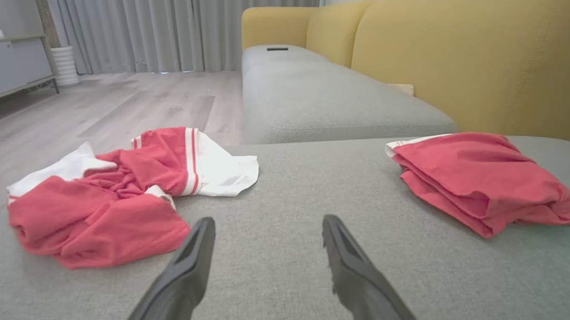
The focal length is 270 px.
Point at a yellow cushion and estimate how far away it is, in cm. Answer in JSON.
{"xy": [335, 19], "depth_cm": 179.2}
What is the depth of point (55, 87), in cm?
255.6
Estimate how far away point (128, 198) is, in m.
0.250
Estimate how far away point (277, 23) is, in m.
2.590
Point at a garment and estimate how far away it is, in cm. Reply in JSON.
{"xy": [94, 217], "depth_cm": 23.3}
